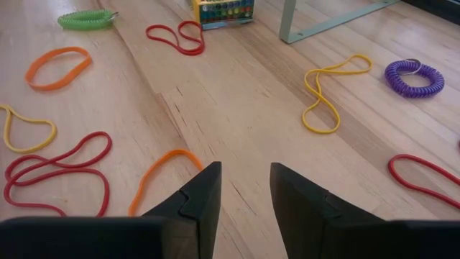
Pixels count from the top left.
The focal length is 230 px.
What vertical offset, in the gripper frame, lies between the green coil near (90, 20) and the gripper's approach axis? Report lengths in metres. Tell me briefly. Target offset 0.084 m up.
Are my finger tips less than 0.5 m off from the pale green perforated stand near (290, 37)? Yep.
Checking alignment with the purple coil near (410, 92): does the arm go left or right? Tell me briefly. Going by the photo, right.
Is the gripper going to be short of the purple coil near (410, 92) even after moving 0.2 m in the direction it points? Nope.
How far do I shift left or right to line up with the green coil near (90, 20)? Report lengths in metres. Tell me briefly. For the green coil near (90, 20): 0.188 m to the left.
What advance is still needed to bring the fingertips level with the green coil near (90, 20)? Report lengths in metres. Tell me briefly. About 0.231 m.
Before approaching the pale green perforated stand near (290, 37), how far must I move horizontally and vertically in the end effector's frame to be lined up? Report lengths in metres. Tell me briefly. Go 0.063 m to the right and 0.063 m up.
